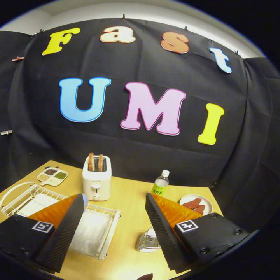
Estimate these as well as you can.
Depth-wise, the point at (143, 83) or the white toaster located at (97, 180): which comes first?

The closer one is the white toaster located at (97, 180).

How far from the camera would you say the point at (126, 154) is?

The camera is 0.745 m from the point at (126, 154).

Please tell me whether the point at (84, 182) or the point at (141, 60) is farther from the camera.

The point at (141, 60) lies farther out.

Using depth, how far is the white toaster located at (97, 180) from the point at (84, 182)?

0.056 m or so.

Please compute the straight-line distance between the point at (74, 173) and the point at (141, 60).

Around 0.837 m, point to point.

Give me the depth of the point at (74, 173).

0.631 m, roughly.

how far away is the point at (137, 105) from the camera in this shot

Somewhere near 0.666 m.

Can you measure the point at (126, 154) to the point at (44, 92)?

About 0.713 m apart.

